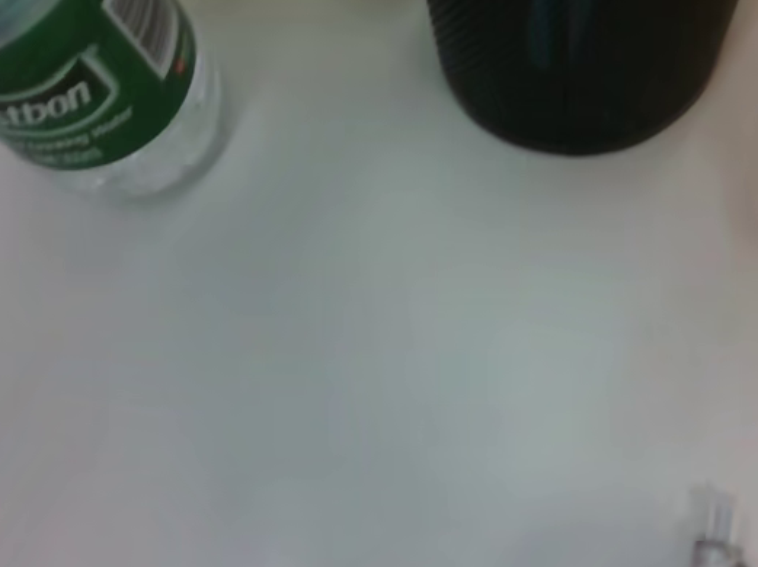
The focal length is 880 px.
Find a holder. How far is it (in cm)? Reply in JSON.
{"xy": [587, 55], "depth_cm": 19.6}
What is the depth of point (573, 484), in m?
0.221
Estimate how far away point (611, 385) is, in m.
0.225
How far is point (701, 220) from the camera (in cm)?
23.3
